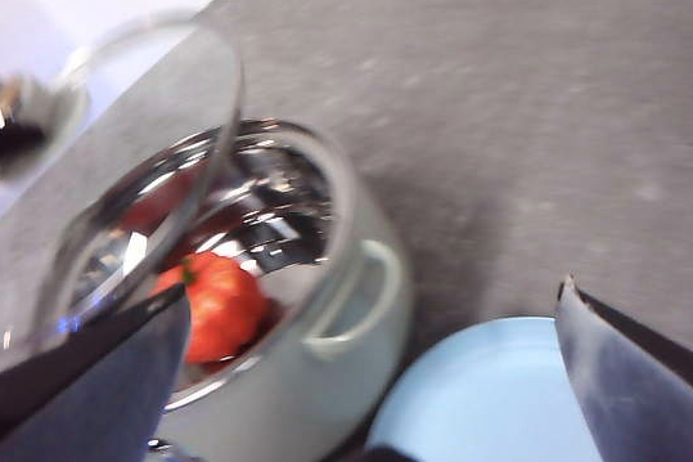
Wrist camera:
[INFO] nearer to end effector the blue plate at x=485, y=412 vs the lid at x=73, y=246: The blue plate.
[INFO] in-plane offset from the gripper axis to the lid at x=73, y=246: Left: 23.0 cm, down: 13.3 cm.
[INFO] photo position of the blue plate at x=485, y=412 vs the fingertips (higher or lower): Lower.
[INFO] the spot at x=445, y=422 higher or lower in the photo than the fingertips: Lower.
